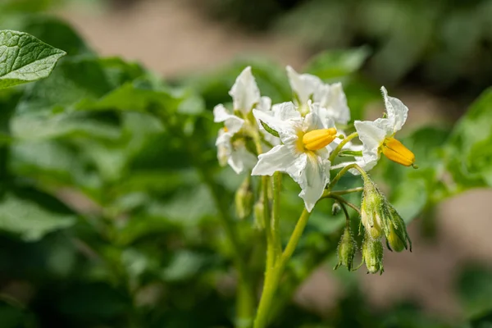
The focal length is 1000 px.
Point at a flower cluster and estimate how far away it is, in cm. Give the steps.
Pixel: (314, 150)
Edges: (229, 93), (407, 237)
Span in the image = √((407 - 229)² + (237 - 93)²) = 229 px
True span ≈ 5.6 cm
Depth = focal length × true span / span in the image = 1000 × 5.6 / 229 = 24.5 cm
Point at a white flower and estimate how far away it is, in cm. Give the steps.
Pixel: (298, 149)
Edges: (285, 102), (312, 209)
Span in the image = √((312 - 285)² + (209 - 102)²) = 110 px
True span ≈ 2.6 cm
Depth = focal length × true span / span in the image = 1000 × 2.6 / 110 = 23.6 cm
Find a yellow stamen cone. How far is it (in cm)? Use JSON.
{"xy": [319, 138], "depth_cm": 23.8}
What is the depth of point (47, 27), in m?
0.340
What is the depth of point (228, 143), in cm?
26.1
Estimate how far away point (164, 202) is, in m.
0.351
